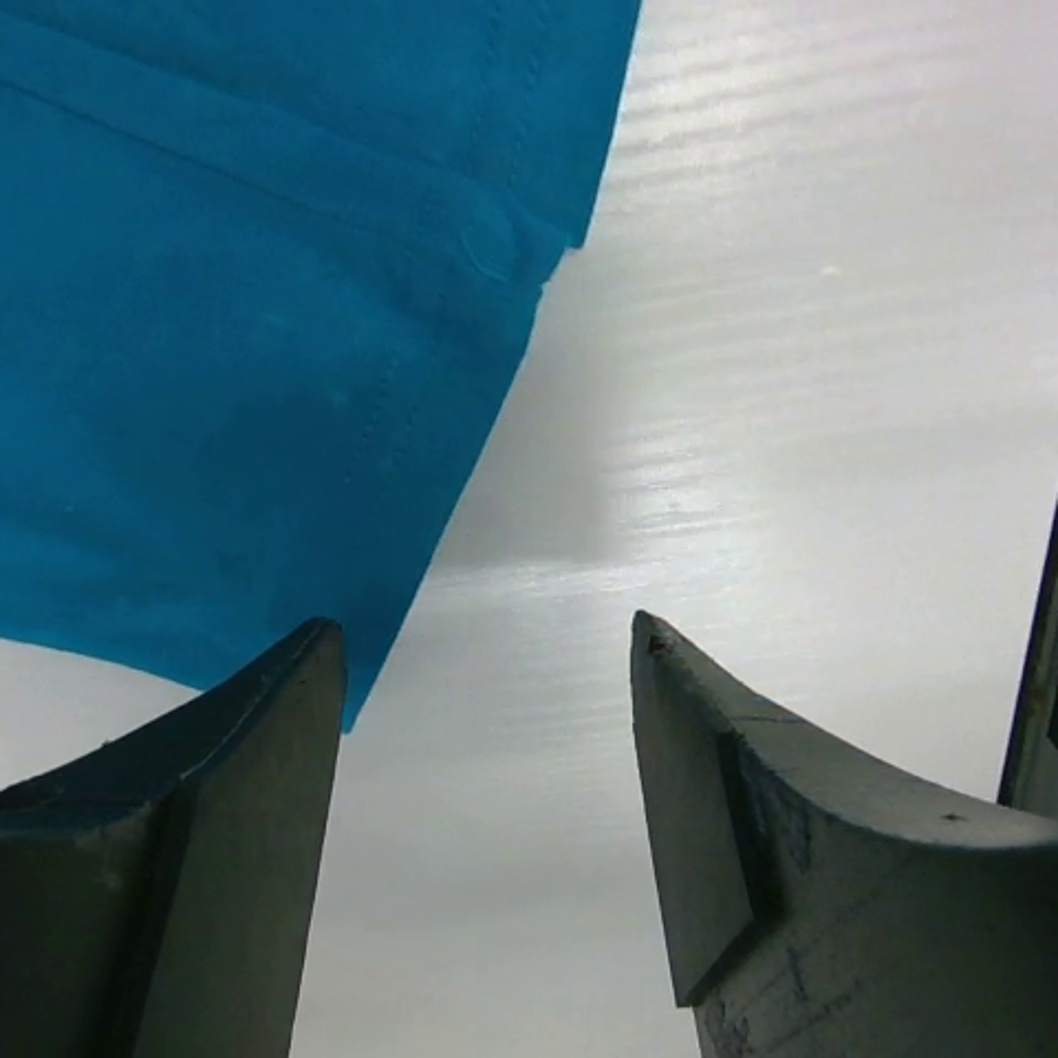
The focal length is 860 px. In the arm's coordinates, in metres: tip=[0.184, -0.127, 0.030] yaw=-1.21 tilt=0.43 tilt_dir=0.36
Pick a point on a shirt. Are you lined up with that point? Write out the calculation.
Shirt: at (93, 331)
Spot straight below the gripper: (485, 576)
Gap right in the image ≈ -0.065 m
Gap up in the image ≈ 0.051 m
Image right, in the arm's axes = (cos(yaw), sin(yaw)) = (cos(-1.21), sin(-1.21)) = (0.353, -0.936)
Image up, in the arm's axes = (-sin(yaw), cos(yaw)) = (0.936, 0.353)
Move = gap right * image right + gap up * image up = -0.065 * (0.353, -0.936) + 0.051 * (0.936, 0.353) = (0.025, 0.079) m
Goal = tip + move = (0.184, -0.127) + (0.025, 0.079) = (0.209, -0.048) m
Length of the move = sqrt(0.025^2 + 0.079^2) = 0.083 m
Lined up (within 0.02 m)? 0.083 >= 0.02, so no
